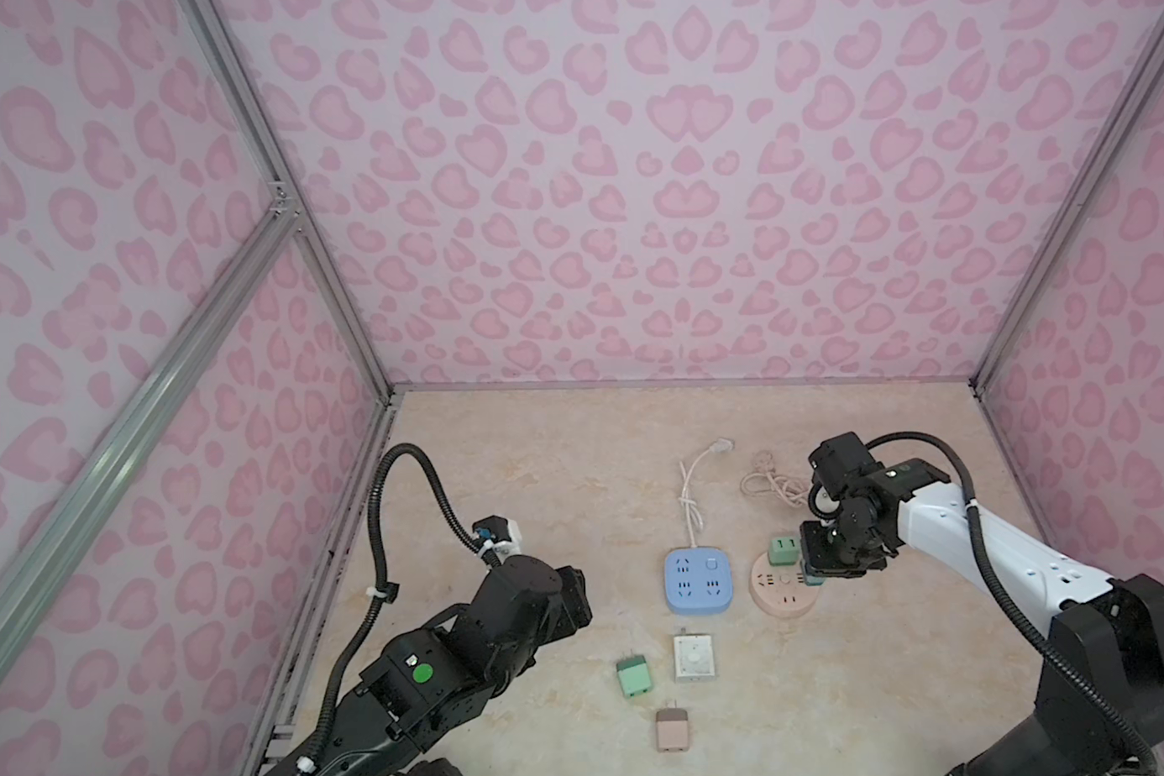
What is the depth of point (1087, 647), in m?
0.440
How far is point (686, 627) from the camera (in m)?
0.913
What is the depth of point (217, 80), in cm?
80.7
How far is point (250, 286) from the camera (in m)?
0.821
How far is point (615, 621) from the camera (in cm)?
92.7
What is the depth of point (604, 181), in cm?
95.8
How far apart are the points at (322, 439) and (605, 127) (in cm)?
69.4
